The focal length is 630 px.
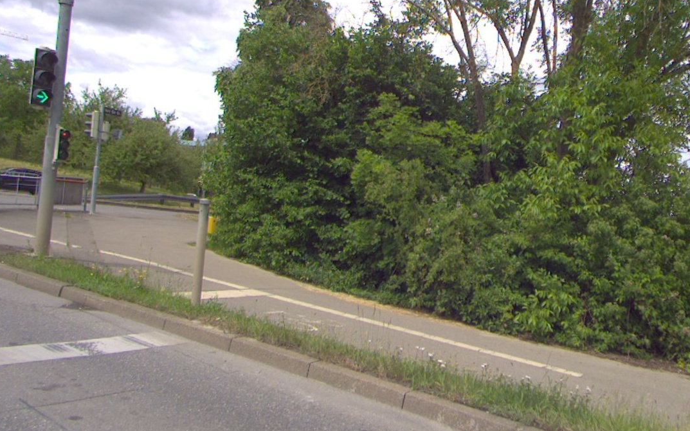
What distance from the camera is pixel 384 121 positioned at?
39.9 ft

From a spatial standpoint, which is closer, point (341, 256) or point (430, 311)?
point (430, 311)

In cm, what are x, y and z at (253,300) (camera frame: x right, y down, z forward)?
(-137, 126, 1003)

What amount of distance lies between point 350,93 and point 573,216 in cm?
533

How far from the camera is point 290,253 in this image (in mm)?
13458

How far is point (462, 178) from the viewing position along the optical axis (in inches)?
446

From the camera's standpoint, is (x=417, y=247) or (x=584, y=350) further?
(x=417, y=247)

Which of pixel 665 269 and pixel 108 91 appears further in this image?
pixel 108 91

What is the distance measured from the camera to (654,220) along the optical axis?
32.5 feet

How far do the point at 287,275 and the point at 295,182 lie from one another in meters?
2.09

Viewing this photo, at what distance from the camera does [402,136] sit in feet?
38.9

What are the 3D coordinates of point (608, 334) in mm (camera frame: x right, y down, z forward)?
(4161, 1826, 9570)

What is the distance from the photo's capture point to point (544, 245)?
10100mm

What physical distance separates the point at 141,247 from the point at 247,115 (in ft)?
12.3

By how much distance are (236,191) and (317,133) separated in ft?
8.03

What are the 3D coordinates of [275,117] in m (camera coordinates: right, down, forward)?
(-1.53, -2.14, 14.78)

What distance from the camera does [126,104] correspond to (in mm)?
54047

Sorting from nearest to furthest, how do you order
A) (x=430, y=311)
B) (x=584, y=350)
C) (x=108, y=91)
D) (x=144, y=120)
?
(x=584, y=350), (x=430, y=311), (x=144, y=120), (x=108, y=91)

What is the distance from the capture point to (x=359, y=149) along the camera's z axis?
13514mm

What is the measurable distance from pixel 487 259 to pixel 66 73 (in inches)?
284

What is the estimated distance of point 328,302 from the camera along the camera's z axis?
1067cm

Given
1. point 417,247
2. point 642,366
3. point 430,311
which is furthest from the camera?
point 430,311

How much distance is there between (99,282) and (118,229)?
10.5 meters
